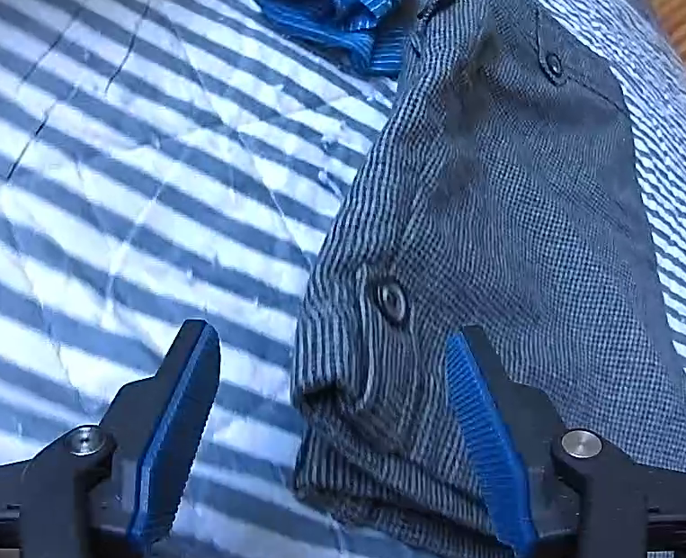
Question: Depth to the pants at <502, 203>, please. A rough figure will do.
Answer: 11 in.

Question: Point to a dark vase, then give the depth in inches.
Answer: I can't tell, because I don't see any dark vase.

